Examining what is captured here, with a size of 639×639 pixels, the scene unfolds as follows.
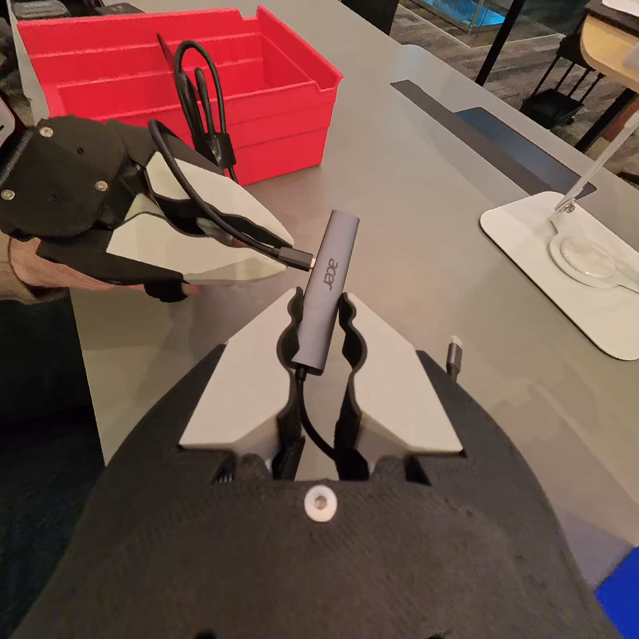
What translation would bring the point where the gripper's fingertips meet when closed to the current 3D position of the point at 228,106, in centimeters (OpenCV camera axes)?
(-8.8, -18.8, 10.4)

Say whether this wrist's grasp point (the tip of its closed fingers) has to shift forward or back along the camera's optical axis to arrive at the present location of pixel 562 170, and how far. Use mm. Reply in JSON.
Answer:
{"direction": "forward", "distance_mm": 274}

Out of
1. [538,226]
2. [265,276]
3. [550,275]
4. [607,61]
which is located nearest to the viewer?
[265,276]

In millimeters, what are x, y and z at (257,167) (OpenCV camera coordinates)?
(-76, -187, 330)

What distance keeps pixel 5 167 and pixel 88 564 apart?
19.4cm

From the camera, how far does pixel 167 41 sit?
34.7 cm

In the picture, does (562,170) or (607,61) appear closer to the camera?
(607,61)

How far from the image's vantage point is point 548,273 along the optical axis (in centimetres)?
31.6

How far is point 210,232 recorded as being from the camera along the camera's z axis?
0.585 ft

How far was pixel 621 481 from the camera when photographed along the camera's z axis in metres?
0.220

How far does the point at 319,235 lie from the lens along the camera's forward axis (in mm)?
318

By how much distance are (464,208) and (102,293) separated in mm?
439

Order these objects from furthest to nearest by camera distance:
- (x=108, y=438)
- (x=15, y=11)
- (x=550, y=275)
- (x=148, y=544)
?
(x=15, y=11), (x=550, y=275), (x=108, y=438), (x=148, y=544)

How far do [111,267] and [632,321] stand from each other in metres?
0.477

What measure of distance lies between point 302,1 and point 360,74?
400 mm

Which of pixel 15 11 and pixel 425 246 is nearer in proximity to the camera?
pixel 425 246

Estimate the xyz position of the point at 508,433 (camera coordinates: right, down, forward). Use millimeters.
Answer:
(162, 98, 230)

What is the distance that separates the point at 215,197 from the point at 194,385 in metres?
0.119

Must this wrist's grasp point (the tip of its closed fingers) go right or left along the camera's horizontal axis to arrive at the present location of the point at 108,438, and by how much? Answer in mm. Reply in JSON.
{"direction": "left", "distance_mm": 160}

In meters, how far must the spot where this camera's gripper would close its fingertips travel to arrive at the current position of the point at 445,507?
0.117

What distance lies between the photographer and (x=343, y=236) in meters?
0.175

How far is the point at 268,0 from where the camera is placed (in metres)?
0.677

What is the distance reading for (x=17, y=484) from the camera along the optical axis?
0.216 m

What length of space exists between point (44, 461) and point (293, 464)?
0.262 m

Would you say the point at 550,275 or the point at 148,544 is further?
the point at 550,275

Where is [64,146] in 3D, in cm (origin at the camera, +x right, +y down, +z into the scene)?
(-13.6, -9.3, 14.4)

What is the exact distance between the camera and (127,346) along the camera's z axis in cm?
23.7
